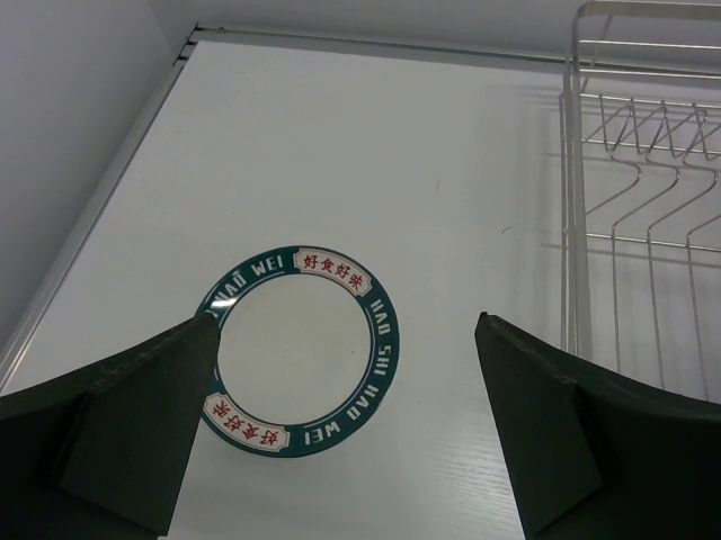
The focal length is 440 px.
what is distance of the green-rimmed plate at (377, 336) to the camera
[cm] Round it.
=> 37 centimeters
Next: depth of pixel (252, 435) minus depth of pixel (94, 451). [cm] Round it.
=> 26 centimeters
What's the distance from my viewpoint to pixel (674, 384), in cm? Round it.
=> 34 centimeters
